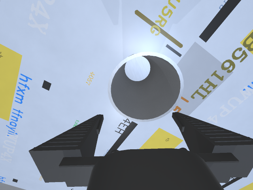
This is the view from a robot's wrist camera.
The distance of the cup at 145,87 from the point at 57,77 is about 0.16 metres.
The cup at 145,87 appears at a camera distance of 0.18 metres.
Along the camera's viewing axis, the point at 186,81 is 0.21 metres out.
